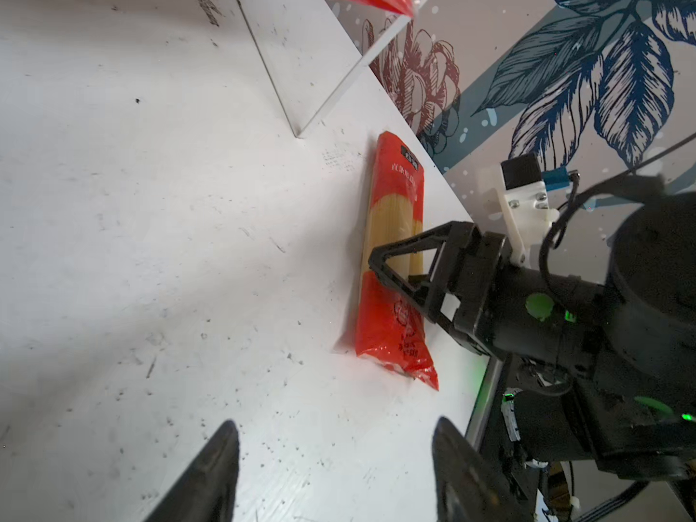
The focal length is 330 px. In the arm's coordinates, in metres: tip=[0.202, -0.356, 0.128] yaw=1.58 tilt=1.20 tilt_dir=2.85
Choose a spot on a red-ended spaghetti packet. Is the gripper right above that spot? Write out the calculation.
Red-ended spaghetti packet: at (389, 326)
Going straight down, the gripper lands at: (196, 466)
Error right in the picture: about 0.123 m
Error up in the picture: about 0.092 m
Picture right, in the arm's axes = (cos(yaw), sin(yaw)) = (cos(1.58), sin(1.58)) = (-0.009, 1.000)
Picture up, in the arm's axes = (-sin(yaw), cos(yaw)) = (-1.000, -0.009)
Move = error right * picture right + error up * picture up = 0.123 * (-0.009, 1.000) + 0.092 * (-1.000, -0.009) = (-0.093, 0.122) m
Target = tip + move = (0.202, -0.356) + (-0.093, 0.122) = (0.109, -0.234) m
Distance to move = sqrt((-0.093)^2 + 0.122^2) = 0.153 m
Lined up (within 0.02 m)? 0.153 >= 0.02, so no
